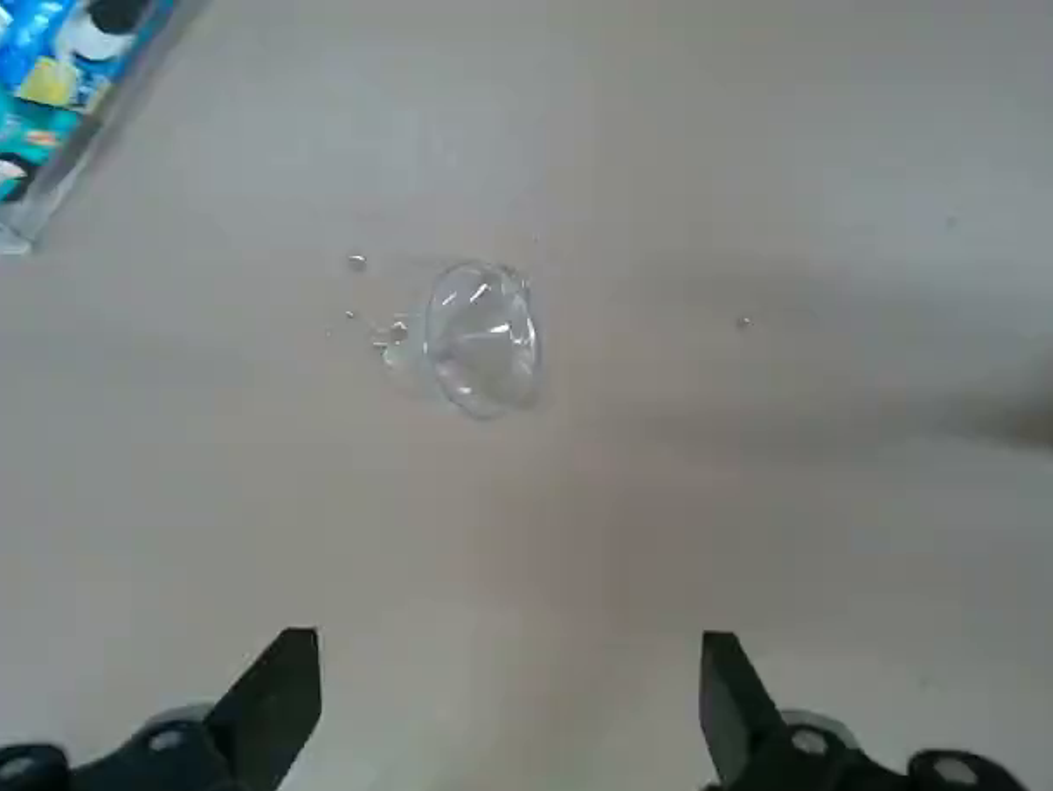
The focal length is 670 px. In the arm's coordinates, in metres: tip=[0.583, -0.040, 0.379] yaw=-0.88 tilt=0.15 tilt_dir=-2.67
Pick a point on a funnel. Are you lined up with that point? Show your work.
Funnel: pixel (481, 341)
Spot straight below the gripper: (563, 354)
Gap right in the picture ≈ -0.065 m
Gap up in the picture ≈ 0.009 m
Picture right, in the arm's axes = (cos(yaw), sin(yaw)) = (cos(-0.88), sin(-0.88)) = (0.637, -0.771)
Picture up, in the arm's axes = (-sin(yaw), cos(yaw)) = (0.771, 0.637)
Move = gap right · picture right + gap up · picture up = -0.065 · (0.637, -0.771) + 0.009 · (0.771, 0.637) = (-0.034, 0.056) m
Target = tip + move = (0.583, -0.040) + (-0.034, 0.056) = (0.549, 0.016) m
Distance to move = √((-0.034)² + 0.056²) = 0.066 m
Lined up (within 0.02 m)? 0.066 ≥ 0.02, so no
